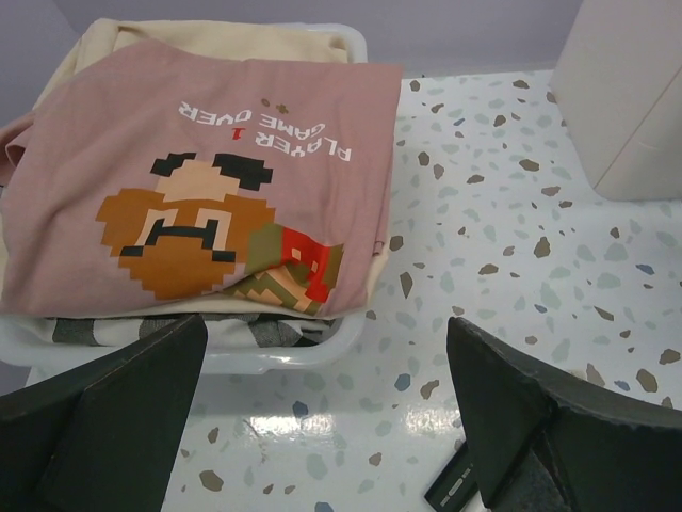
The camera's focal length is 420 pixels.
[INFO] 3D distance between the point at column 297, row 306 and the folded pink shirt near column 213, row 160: 11.7 centimetres
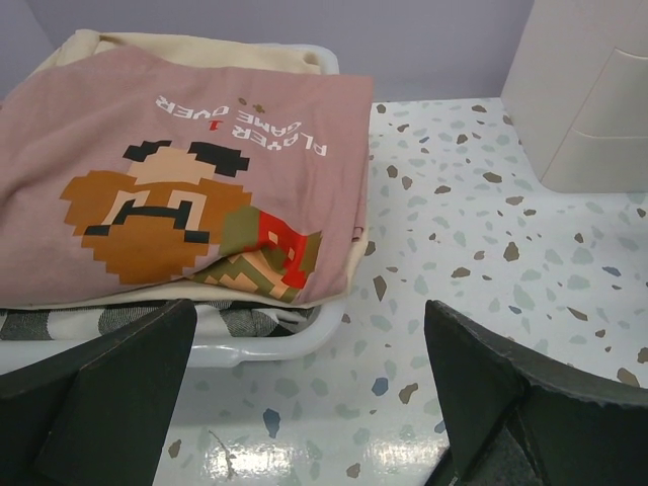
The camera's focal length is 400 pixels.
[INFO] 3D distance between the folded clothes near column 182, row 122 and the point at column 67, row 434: 25.5 centimetres
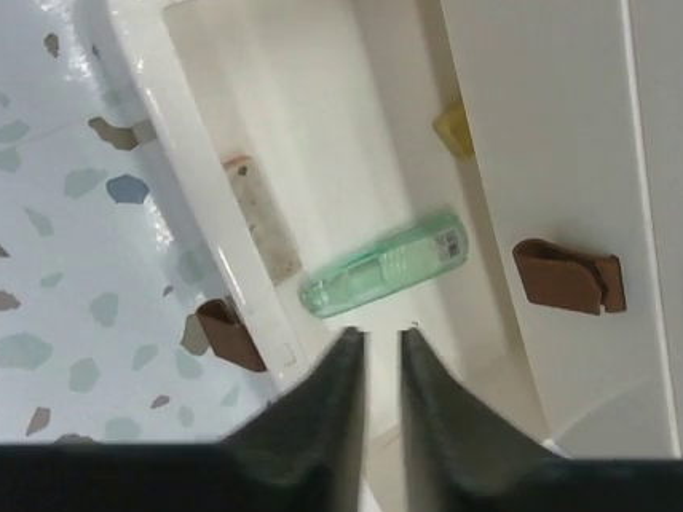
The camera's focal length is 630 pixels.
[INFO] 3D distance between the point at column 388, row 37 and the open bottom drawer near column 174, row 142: 13.1 centimetres
